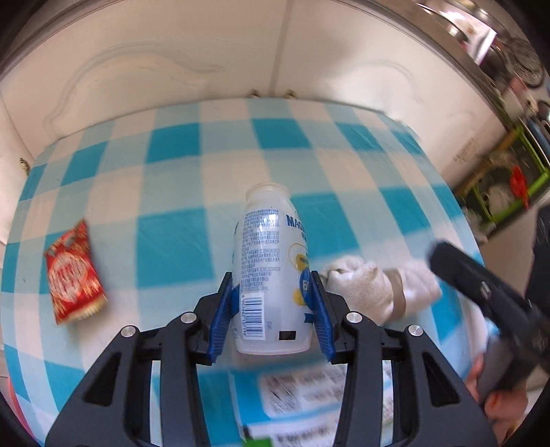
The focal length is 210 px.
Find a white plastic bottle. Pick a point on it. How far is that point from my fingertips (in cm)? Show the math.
Where the fingertips would meet: at (271, 280), depth: about 13.1 cm
White plastic bottle: at (270, 268), depth: about 9.2 cm
Ahead = object depth - fingertip depth = 9.2 - 13.1 = -3.9 cm
Right of the fingertips: about -0.1 cm
Down from the fingertips: about -1.5 cm
Distance = sqrt(ahead^2 + right^2 + down^2) = sqrt((-3.9)^2 + (-0.1)^2 + (-1.5)^2) = 4.2 cm
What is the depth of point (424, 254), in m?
0.163
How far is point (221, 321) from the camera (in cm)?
8.0
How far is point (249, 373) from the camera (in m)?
0.100
